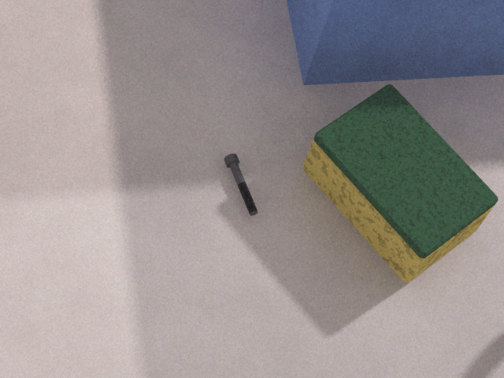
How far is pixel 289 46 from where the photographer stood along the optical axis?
0.759m

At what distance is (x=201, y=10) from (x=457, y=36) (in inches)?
5.94

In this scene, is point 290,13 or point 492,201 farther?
point 290,13

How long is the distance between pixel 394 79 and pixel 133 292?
0.677 feet

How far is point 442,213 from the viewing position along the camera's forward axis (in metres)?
0.678

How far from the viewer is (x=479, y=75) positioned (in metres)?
0.770

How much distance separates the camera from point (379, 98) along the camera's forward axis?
0.705 metres

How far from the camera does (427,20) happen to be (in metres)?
0.706

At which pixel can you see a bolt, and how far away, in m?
[240,182], 0.706 m

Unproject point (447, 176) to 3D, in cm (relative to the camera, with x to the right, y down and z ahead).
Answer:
(10.4, -0.7, 68.9)

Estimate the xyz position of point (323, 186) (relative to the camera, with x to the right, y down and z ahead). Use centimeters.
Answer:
(3.9, -0.2, 71.2)

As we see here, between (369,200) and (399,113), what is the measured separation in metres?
0.056

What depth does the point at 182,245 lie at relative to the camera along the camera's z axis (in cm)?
69.0

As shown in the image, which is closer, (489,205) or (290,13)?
(489,205)

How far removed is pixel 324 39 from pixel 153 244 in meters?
0.146

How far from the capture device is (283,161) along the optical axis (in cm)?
72.3

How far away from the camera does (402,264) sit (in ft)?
2.259
